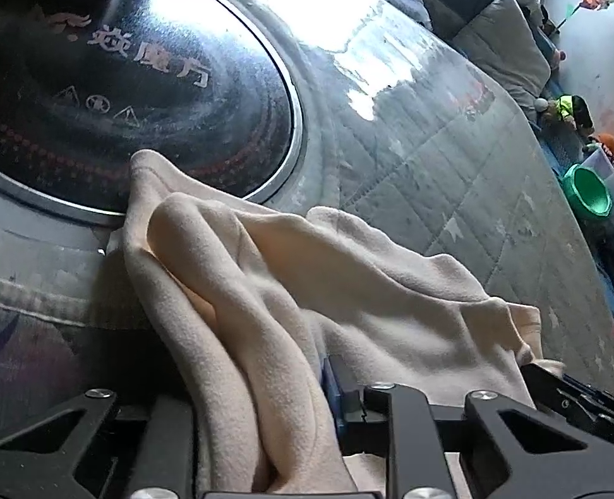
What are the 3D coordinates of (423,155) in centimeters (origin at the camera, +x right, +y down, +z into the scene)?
(9.4, -7.6, 36.4)

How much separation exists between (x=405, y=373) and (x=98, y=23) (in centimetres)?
24.0

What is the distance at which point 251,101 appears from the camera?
0.875ft

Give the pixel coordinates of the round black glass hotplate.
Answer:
(98,86)

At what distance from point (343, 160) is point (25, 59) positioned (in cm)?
19.1

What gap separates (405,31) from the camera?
1.736ft

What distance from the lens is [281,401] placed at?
0.112m

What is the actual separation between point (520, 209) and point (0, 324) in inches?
18.22

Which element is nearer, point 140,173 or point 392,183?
point 140,173

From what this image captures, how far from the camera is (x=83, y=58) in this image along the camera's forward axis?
20.2 cm

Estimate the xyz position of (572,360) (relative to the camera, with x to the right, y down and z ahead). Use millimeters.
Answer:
(237, 98, 361)

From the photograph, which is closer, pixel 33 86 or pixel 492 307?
pixel 33 86

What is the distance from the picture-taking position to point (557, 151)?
2.061 m

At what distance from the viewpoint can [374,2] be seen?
1.707 ft

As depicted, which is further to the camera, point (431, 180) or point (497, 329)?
point (431, 180)

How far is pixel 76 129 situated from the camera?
181mm

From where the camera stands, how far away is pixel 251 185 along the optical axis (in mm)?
231

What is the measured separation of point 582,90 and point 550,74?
0.795 feet
